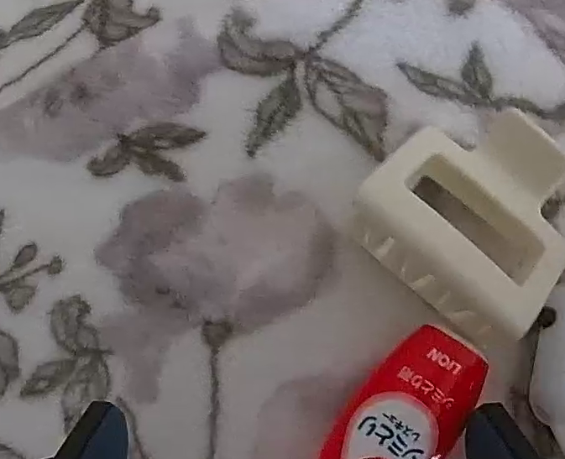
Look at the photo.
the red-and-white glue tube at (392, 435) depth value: 10.9 centimetres
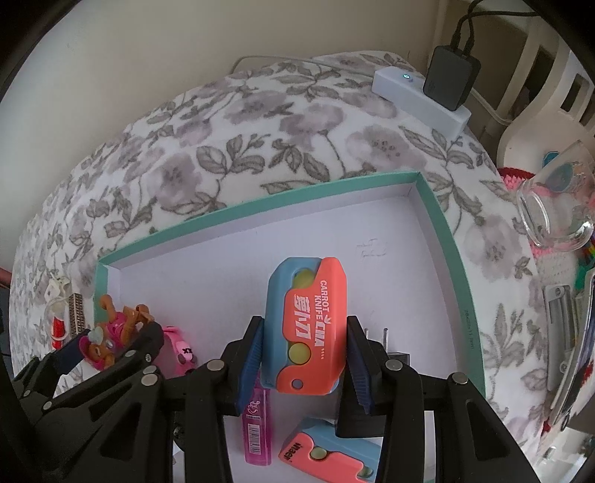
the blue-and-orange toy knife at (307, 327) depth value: 10.3 centimetres
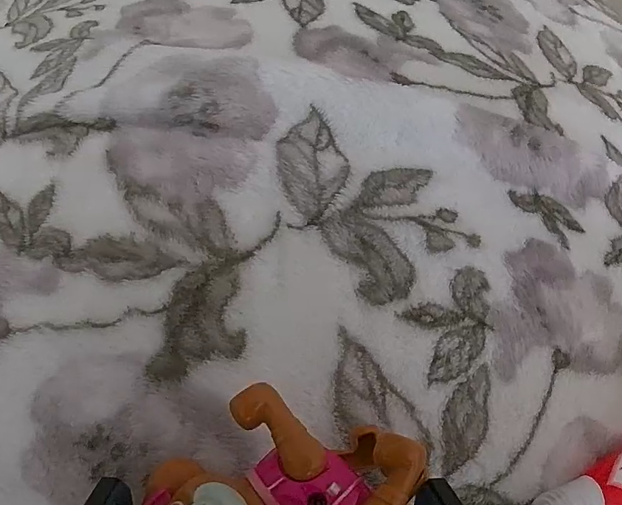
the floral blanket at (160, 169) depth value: 15.5 centimetres
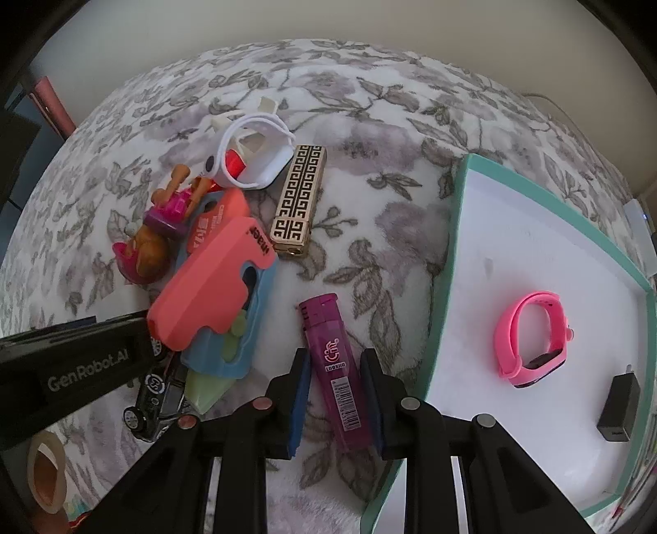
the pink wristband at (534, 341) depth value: 12.3 centimetres
